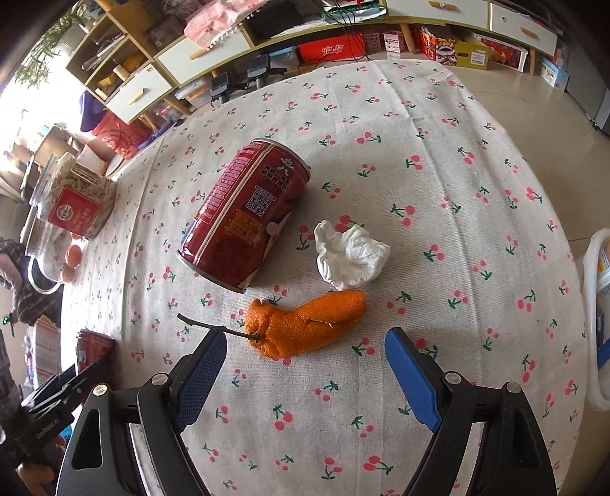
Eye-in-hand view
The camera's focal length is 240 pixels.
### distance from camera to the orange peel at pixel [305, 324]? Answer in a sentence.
From where the picture was taken, the orange peel at pixel [305, 324] is about 0.117 m away.

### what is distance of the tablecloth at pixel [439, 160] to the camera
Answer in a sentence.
The tablecloth at pixel [439, 160] has a depth from the camera of 0.135 m.

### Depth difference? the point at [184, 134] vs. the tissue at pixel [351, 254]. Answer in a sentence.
The point at [184, 134] is more remote from the camera than the tissue at pixel [351, 254] by 0.122 m.

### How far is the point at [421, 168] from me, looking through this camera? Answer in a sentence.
From the lens, the point at [421, 168] is about 0.138 m away.

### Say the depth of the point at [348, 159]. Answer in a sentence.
The point at [348, 159] has a depth from the camera of 0.157 m.

